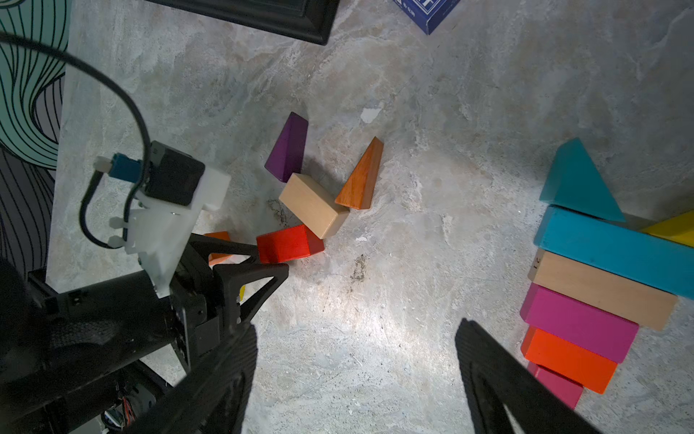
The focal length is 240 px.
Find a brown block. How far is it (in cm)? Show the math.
Location: (608, 291)
Edge pixels: (595, 307), (608, 272)
Size in pixels = √((608 − 595)² + (307 − 272)²) = 37 px
Real size ≈ 2.4 cm
Depth = focal length × real size ÷ size in pixels = 240 × 2.4 ÷ 37 = 15.6 cm
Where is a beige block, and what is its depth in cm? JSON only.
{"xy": [307, 199], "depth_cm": 22.5}
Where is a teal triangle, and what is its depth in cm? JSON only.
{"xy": [574, 188], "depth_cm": 16.5}
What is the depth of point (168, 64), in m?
0.324
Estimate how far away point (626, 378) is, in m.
0.173
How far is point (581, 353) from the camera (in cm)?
17.3
